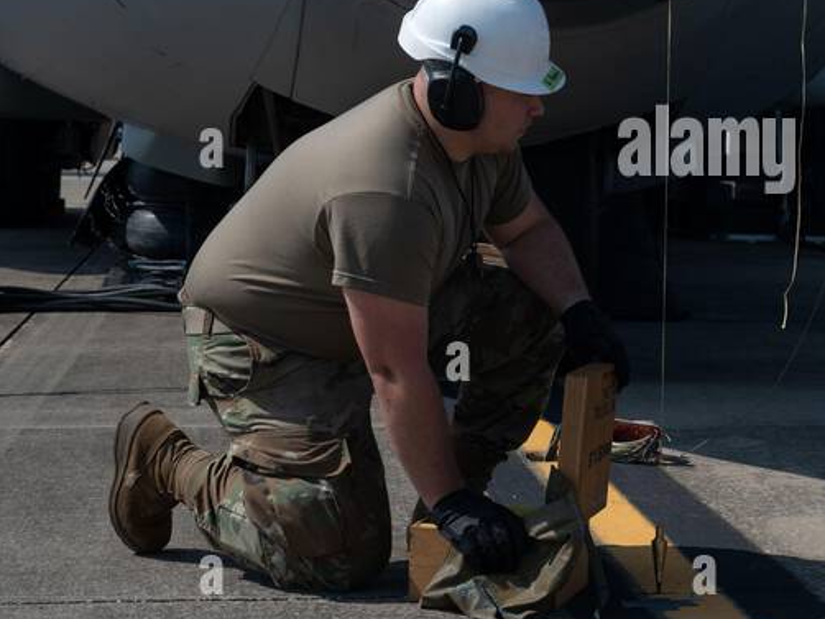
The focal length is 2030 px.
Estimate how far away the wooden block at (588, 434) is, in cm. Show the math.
Edges: (602, 365), (587, 522)
Physical size ≈ 35.8 cm
Apparent size = sqrt((602 - 587)^2 + (522 - 365)^2) = 158 px
Depth = focal length * physical size / apparent size = 2030 * 35.8 / 158 = 460.0 cm
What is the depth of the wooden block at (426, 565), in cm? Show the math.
Edges: (419, 519), (419, 602)
Physical size ≈ 18.2 cm
Apparent size = 602 - 519 = 83 px
Depth = focal length * physical size / apparent size = 2030 * 18.2 / 83 = 445.1 cm
